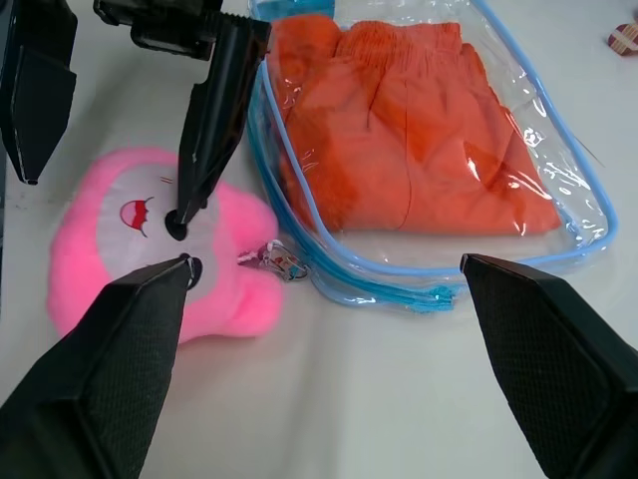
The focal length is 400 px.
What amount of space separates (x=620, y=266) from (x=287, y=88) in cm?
22.8

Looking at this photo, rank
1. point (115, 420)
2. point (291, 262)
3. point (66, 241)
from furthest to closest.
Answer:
1. point (291, 262)
2. point (66, 241)
3. point (115, 420)

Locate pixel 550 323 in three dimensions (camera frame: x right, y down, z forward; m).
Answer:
(0.041, 0.015, 0.067)

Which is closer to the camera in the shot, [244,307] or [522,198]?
[244,307]

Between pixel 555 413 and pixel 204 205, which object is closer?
pixel 555 413

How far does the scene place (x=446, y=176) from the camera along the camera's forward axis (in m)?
0.224

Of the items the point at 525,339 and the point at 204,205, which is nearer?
the point at 525,339

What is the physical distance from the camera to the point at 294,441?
161mm

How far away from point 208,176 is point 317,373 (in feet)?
0.325

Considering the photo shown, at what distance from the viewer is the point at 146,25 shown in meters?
0.158

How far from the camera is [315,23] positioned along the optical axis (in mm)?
281

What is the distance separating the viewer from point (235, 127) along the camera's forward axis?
14.5cm

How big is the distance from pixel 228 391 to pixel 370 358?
6.6cm

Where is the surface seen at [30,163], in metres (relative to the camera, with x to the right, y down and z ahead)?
(-0.107, -0.028, 0.148)

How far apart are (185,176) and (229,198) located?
3.3 cm

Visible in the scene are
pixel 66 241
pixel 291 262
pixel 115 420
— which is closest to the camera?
pixel 115 420

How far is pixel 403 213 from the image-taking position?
208 millimetres

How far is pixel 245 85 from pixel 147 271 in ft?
0.282

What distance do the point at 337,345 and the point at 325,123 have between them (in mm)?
122

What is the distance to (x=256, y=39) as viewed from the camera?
13.9 cm

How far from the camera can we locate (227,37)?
134 mm

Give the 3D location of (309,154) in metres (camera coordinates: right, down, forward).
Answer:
(-0.002, -0.046, 0.218)

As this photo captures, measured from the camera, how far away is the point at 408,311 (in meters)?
0.198
